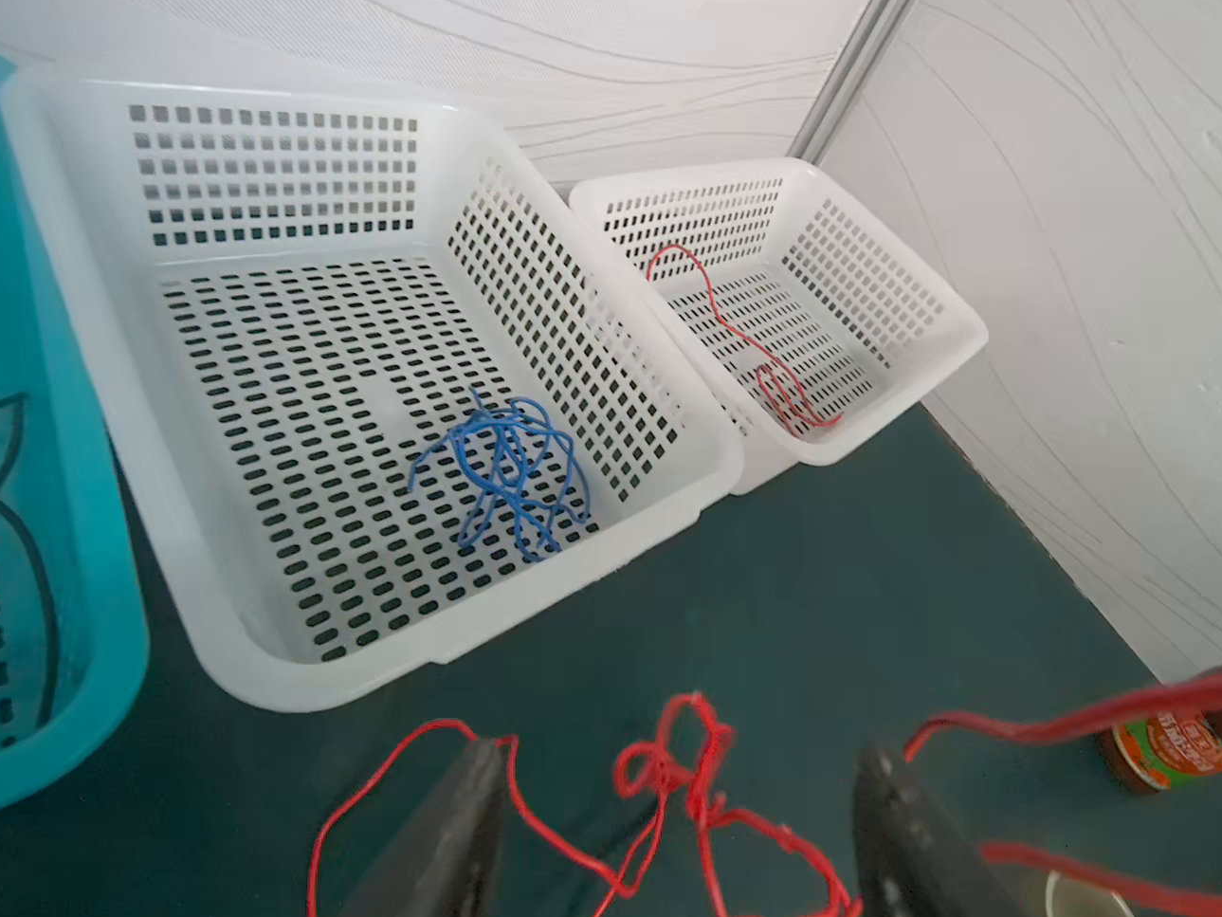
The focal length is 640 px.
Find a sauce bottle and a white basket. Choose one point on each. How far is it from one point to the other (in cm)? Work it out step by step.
Sauce bottle: pixel (1162, 751), depth ≈ 44.0 cm
White basket: pixel (321, 261), depth ≈ 45.0 cm
Offset in the image plane ≈ 66.7 cm
Depth offset = 45.0 - 44.0 = 1.0 cm
Straight-line distance = √(offset in the image plane² + depth offset²) = √(66.7² + 1.0²) = 66.7 cm
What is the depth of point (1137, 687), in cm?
53.6
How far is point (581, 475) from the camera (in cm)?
42.6
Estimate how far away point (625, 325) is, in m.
0.405
